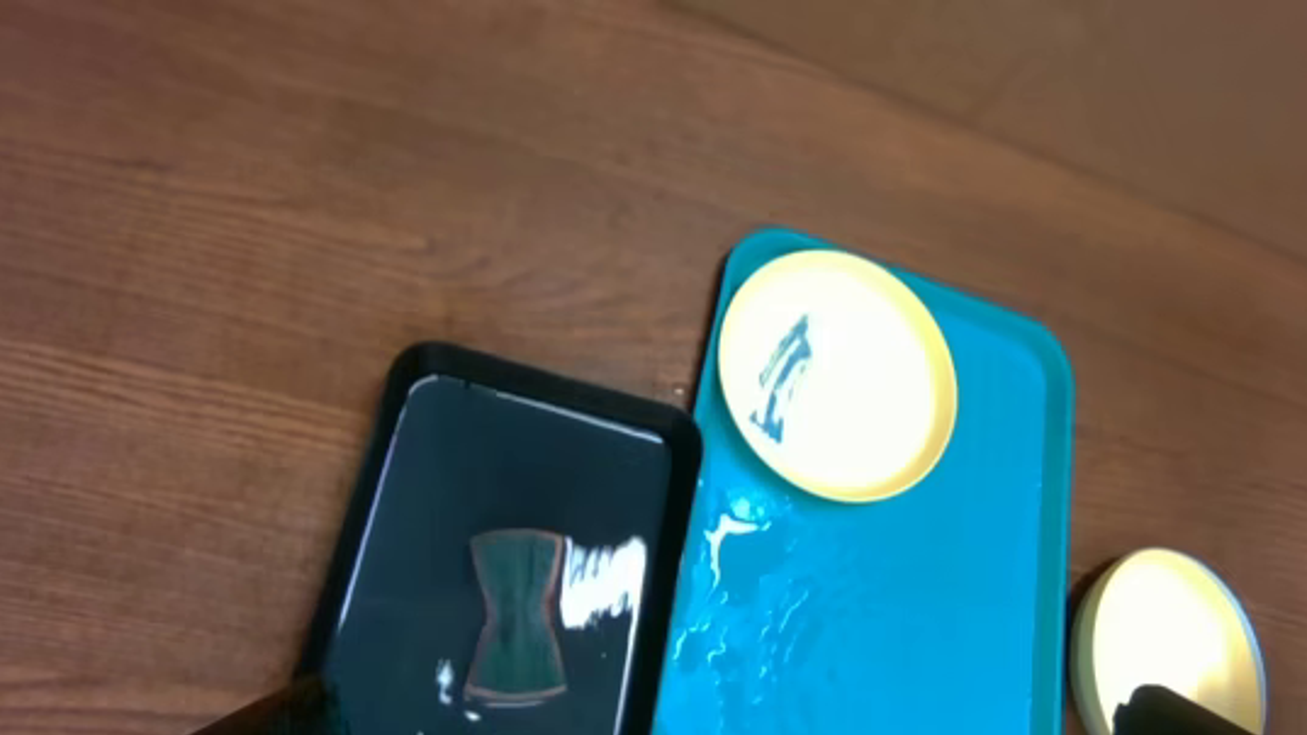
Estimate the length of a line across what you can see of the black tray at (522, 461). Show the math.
True size ≈ 19.1 cm
Opposite edges: (324, 589), (662, 650)
Size in pixels = sqrt((662 - 324)^2 + (650 - 589)^2) = 343 px
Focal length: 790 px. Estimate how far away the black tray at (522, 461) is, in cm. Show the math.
Depth = focal length * true size / size in pixels = 790 * 19.1 / 343 = 44.0 cm
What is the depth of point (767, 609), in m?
0.516
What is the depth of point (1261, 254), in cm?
79.3
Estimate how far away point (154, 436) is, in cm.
42.1
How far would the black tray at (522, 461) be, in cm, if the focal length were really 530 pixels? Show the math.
Depth = focal length * true size / size in pixels = 530 * 19.1 / 343 = 29.5 cm
